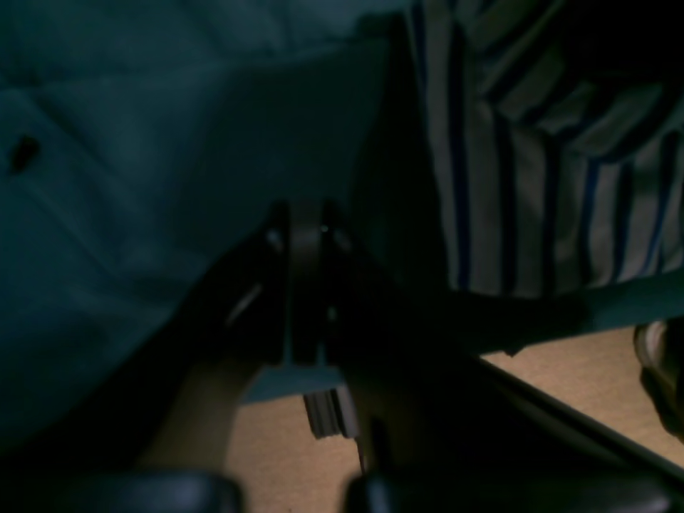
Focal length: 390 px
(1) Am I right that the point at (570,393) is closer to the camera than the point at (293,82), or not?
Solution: no
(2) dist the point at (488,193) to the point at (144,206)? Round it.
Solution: 0.16 metres
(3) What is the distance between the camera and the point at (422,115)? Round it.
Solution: 0.20 metres
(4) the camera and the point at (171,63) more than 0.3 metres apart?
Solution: no
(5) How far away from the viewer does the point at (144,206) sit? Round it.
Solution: 0.18 metres
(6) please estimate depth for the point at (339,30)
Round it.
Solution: 0.19 metres
